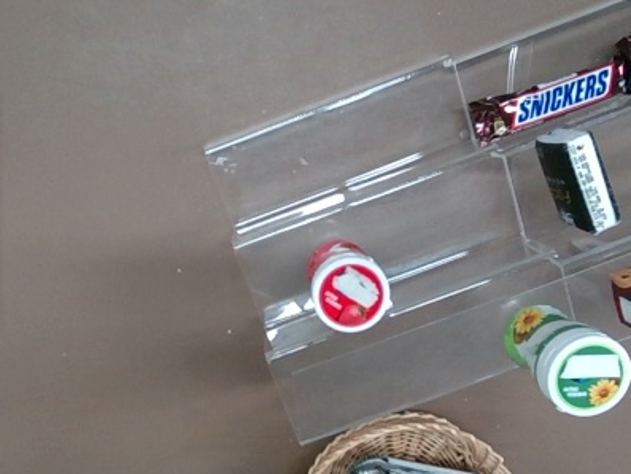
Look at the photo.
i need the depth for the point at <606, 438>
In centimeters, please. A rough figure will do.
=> 62
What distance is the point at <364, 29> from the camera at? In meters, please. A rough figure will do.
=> 0.55
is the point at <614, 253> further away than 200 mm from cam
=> Yep
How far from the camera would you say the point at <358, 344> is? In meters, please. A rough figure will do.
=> 0.52
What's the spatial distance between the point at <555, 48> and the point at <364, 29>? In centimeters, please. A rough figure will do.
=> 16
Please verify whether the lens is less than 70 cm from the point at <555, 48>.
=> Yep
